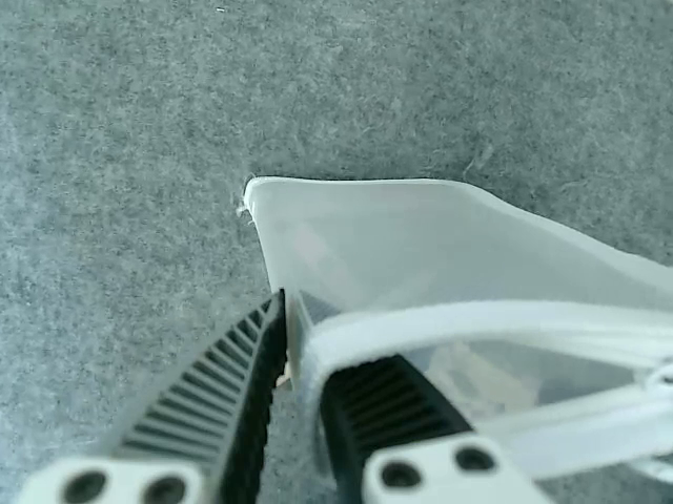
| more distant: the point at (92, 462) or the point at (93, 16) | point at (93, 16) |
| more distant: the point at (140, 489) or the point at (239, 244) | point at (239, 244) |
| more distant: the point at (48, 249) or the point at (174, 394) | point at (48, 249) |
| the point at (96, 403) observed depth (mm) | 269 |
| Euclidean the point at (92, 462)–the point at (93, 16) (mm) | 279 |
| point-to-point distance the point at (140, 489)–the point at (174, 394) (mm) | 27 |
